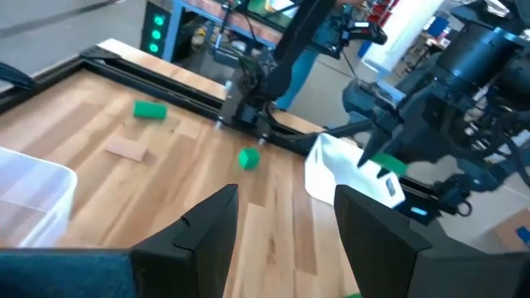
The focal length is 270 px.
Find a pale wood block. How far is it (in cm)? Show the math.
Position in the image: (120, 146)
Edge pixels: (108, 142), (145, 153)
Apparent span = √((145 − 108)² + (153 − 142)²) = 39 px
Real span ≈ 6.2 cm
Distance = focal length × real span / apparent span = 270 × 6.2 / 39 = 42.9 cm
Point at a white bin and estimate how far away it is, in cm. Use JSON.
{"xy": [37, 181], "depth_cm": 31.2}
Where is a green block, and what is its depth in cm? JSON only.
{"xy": [147, 110], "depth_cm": 52.2}
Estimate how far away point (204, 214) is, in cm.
7.6
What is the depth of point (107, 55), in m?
0.602
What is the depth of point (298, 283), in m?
0.399
